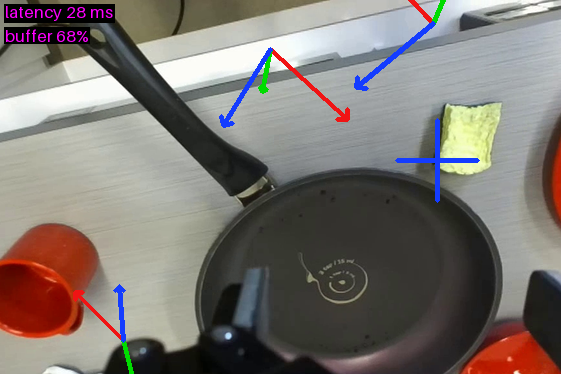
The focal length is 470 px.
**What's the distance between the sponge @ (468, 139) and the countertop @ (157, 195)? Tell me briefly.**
The segment joining the sponge @ (468, 139) and the countertop @ (157, 195) has a length of 12.2 inches.

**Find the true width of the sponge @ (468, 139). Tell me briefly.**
From the image, the width of the sponge @ (468, 139) is estimated at 2.0 inches.

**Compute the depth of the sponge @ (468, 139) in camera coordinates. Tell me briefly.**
The depth of the sponge @ (468, 139) is 17.5 inches.

